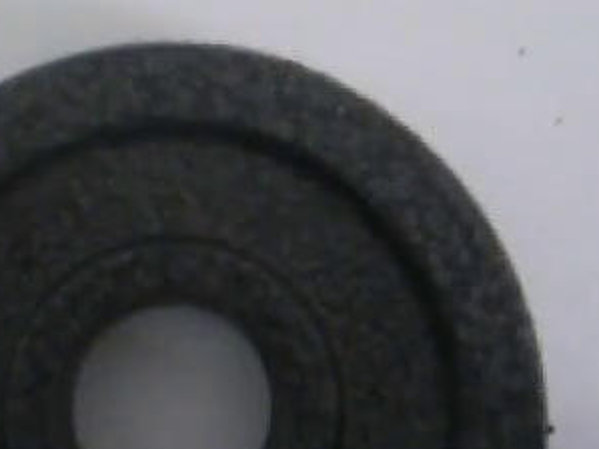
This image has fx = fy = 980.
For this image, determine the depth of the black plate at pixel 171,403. About 12.6 cm from the camera.
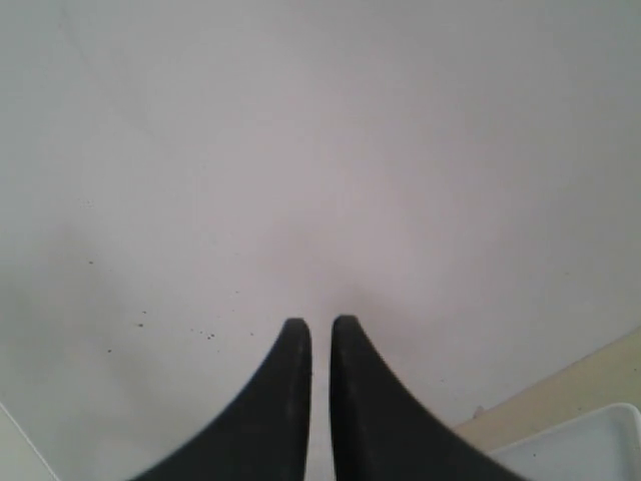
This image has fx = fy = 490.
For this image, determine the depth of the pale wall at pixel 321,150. About 68.5 cm from the camera.
